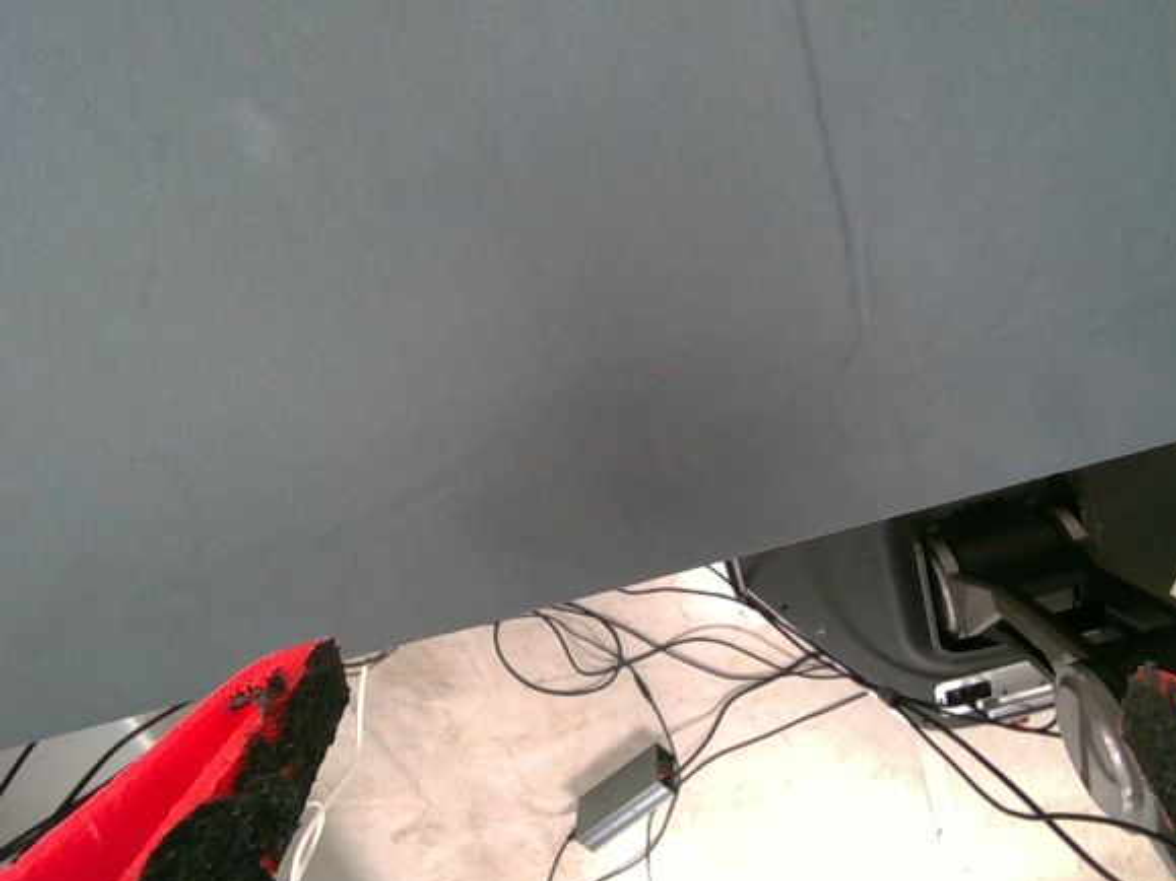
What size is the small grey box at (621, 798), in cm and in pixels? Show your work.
Actual span ≈ 26.5 cm
Edges: (575, 833), (674, 761)
Span in the image = sqrt((674 - 575)^2 + (833 - 761)^2) = 122 px
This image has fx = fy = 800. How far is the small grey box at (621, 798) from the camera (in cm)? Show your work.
Distance from the camera = focal length * actual span / span in the image = 800 * 26.5 / 122 = 173.8 cm
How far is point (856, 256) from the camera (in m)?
0.274
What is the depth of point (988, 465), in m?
0.310
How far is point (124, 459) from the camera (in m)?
0.293
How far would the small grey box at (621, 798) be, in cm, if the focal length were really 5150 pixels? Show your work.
Distance from the camera = focal length * actual span / span in the image = 5150 * 26.5 / 122 = 1118.6 cm
